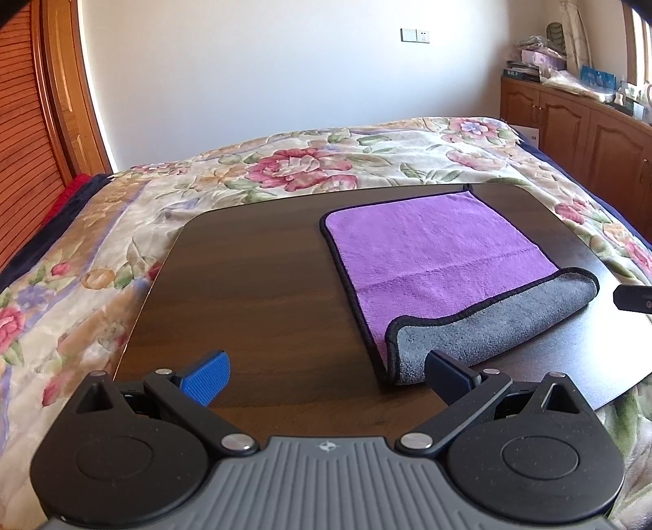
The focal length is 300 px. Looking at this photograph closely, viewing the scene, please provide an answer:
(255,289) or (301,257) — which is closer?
(255,289)

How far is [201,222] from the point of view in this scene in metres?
0.47

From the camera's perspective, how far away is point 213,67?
46.04 inches

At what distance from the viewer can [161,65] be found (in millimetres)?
1095

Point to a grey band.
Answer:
[497, 325]

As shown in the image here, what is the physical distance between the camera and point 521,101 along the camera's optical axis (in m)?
1.16

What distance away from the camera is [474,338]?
22.8 centimetres

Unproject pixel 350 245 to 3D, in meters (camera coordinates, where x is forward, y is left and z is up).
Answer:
(0.365, -0.025, 0.045)

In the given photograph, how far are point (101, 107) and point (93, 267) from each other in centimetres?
152.3

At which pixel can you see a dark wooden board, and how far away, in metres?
(261,294), 0.320 metres

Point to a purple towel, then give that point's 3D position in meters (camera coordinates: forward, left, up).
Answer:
(439, 248), at (0.350, -0.134, 0.042)

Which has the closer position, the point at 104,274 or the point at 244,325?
the point at 244,325

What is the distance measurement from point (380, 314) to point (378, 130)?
28.34 inches

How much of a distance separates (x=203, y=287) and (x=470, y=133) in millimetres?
865

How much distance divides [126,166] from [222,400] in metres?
1.82

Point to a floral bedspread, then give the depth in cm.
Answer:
(309, 164), 66.8 cm

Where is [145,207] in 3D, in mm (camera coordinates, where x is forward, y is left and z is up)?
(564, 404, 166)

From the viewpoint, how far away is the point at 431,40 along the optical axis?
1150 mm

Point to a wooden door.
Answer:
(28, 134)

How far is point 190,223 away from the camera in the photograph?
0.47 meters

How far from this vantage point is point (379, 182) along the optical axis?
1.783 feet

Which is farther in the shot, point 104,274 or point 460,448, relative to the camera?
point 104,274
